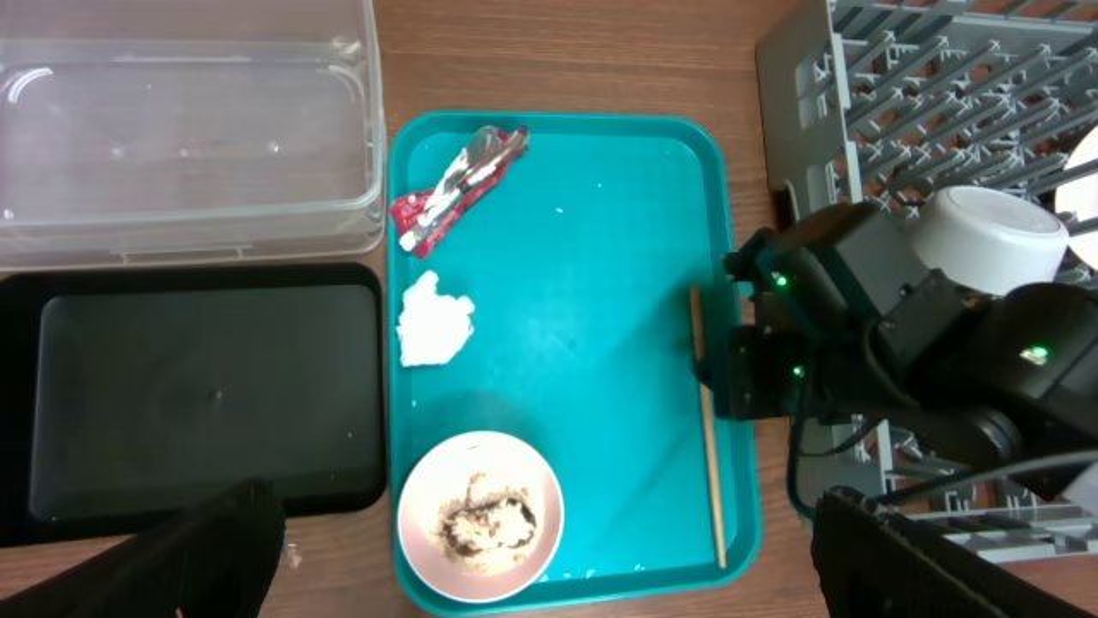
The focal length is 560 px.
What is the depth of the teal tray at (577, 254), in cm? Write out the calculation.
Physical size ≈ 26.0 cm
Opposite edges: (390, 365), (691, 352)
Apparent size = √((691 - 390)² + (365 - 352)²) = 301 px
Depth = focal length · physical size / apparent size = 560 · 26.0 / 301 = 48.4 cm
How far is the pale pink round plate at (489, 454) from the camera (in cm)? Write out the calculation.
Physical size ≈ 12.1 cm
Opposite edges: (420, 578), (541, 457)
Apparent size = √((541 - 420)² + (578 - 457)²) = 171 px
Depth = focal length · physical size / apparent size = 560 · 12.1 / 171 = 39.6 cm
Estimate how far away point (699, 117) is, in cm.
54.2
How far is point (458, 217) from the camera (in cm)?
47.4
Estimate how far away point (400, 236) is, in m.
0.458
